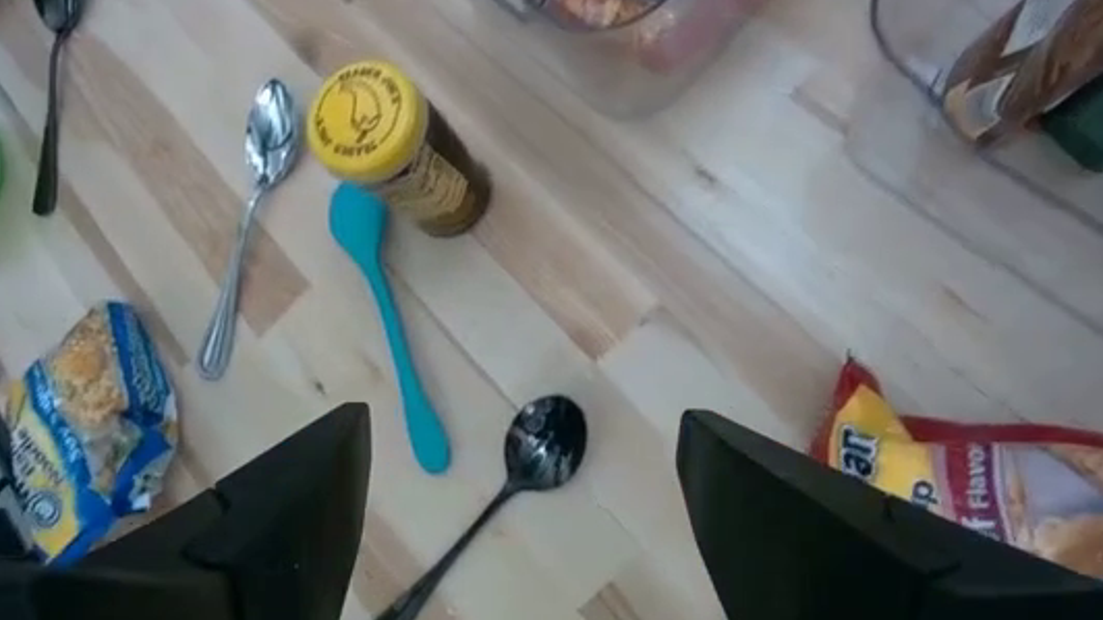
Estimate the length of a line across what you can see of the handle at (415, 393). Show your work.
Real size ≈ 10.8 cm
Edges: (385, 277), (437, 473)
Apparent size = √((437 - 385)² + (473 - 277)²) = 203 px
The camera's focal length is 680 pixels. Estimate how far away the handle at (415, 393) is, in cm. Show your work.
Distance = focal length × real size / apparent size = 680 × 10.8 / 203 = 36.2 cm
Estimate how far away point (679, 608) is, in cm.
30.6
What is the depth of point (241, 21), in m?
0.439
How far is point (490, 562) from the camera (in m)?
0.338
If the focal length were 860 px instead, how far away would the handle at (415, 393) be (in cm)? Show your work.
Distance = focal length × real size / apparent size = 860 × 10.8 / 203 = 45.8 cm
